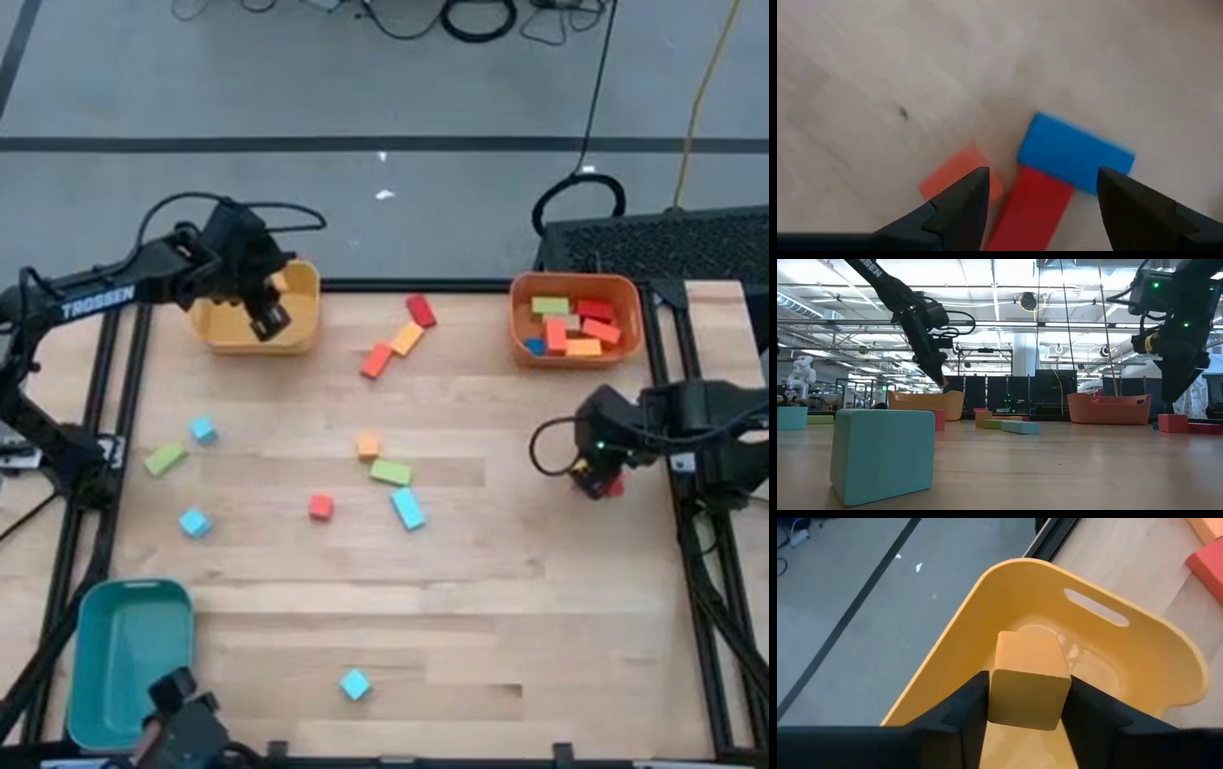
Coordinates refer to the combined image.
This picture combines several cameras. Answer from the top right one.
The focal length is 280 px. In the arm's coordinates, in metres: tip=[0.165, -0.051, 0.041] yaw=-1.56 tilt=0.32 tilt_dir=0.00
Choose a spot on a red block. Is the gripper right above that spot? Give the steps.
Red block: at (1029, 217)
Where the gripper would land: (1037, 161)
Offset right in the picture: about -0.004 m
Offset up in the picture: about -0.030 m
Picture right, in the arm's axes = (cos(yaw), sin(yaw)) = (cos(-1.56), sin(-1.56)) = (0.011, -1.000)
Picture up, in the arm's axes = (-sin(yaw), cos(yaw)) = (1.000, 0.011)
Move = offset right * picture right + offset up * picture up = -0.004 * (0.011, -1.000) + (-0.030) * (1.000, 0.011) = (-0.030, 0.004) m
Target = tip + move = (0.165, -0.051) + (-0.030, 0.004) = (0.135, -0.047) m
Distance to move = sqrt((-0.030)^2 + 0.004^2) = 0.030 m
Lined up (within 0.02 m)? 0.030 >= 0.02, so no
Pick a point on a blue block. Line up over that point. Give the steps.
Blue block: at (1075, 153)
Where the gripper would land: (1037, 161)
Offset right in the picture: about 0.020 m
Offset up in the picture: about 0.005 m
Picture right, in the arm's axes = (cos(yaw), sin(yaw)) = (cos(-1.56), sin(-1.56)) = (0.011, -1.000)
Picture up, in the arm's axes = (-sin(yaw), cos(yaw)) = (1.000, 0.011)
Move = offset right * picture right + offset up * picture up = 0.020 * (0.011, -1.000) + 0.005 * (1.000, 0.011) = (0.005, -0.020) m
Target = tip + move = (0.165, -0.051) + (0.005, -0.020) = (0.170, -0.071) m
Distance to move = sqrt(0.005^2 + (-0.020)^2) = 0.021 m
Already lined up (within 0.02 m)? 0.021 >= 0.02, so no
